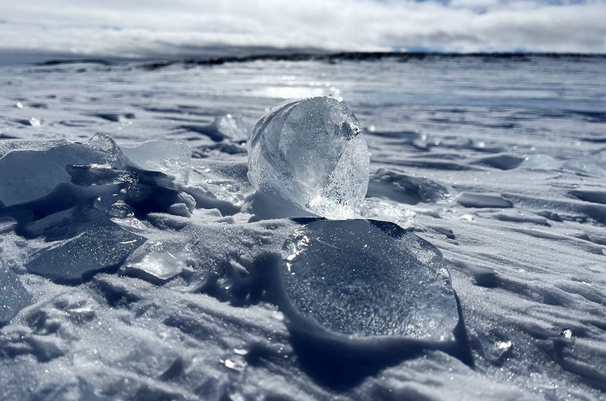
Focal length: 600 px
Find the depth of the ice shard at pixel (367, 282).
56.3 cm
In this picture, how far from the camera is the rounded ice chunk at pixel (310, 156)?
70.8 cm
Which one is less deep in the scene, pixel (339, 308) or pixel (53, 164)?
Pixel (339, 308)
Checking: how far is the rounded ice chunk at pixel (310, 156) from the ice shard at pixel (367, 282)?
20.0 cm
